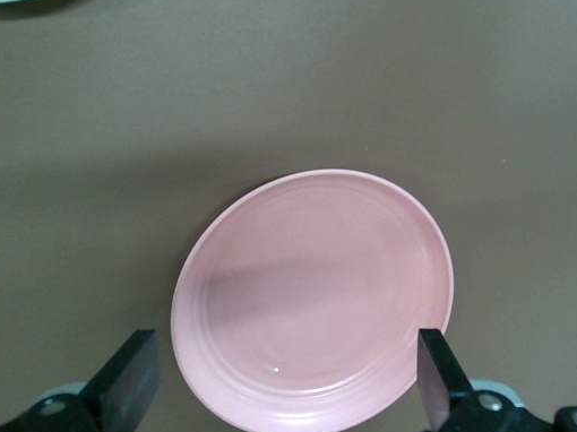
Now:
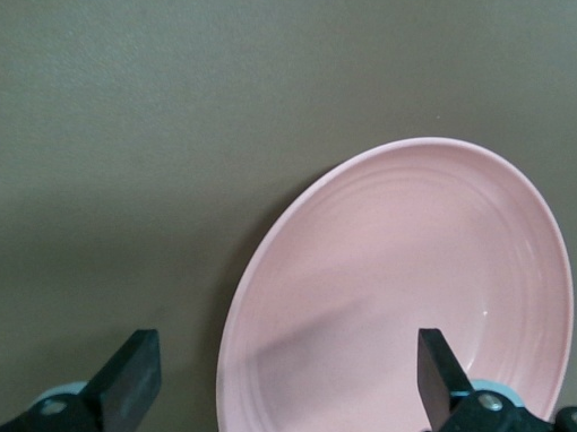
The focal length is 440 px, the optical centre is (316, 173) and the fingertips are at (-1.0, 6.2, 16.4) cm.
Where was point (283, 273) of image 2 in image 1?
[239, 231]
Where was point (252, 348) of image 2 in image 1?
[206, 275]
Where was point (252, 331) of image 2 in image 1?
[208, 265]
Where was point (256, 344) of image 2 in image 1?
[210, 272]
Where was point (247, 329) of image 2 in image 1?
[203, 263]
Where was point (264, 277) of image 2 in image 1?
[224, 230]
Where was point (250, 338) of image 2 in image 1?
[205, 269]
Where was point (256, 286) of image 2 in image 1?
[217, 235]
